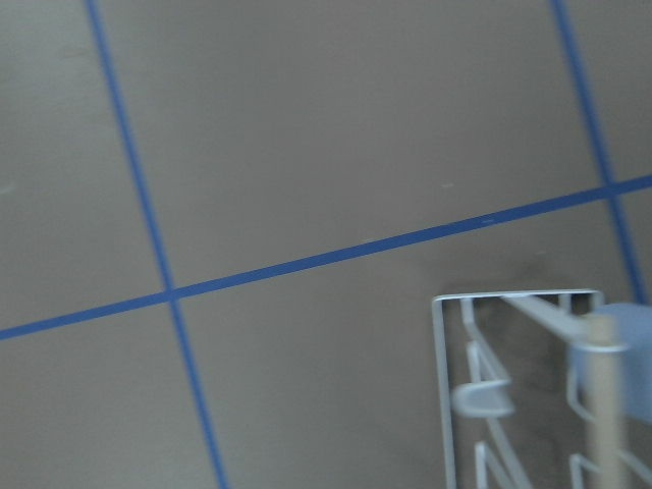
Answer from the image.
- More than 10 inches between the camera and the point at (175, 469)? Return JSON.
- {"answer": true}
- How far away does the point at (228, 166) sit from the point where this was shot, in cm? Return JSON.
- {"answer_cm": 43.6}
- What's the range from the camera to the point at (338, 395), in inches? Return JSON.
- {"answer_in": 17.0}
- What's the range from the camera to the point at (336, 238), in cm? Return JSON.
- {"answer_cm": 42.4}
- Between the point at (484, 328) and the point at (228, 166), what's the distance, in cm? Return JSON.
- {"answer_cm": 26.9}
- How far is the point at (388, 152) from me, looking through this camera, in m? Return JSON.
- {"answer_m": 0.413}
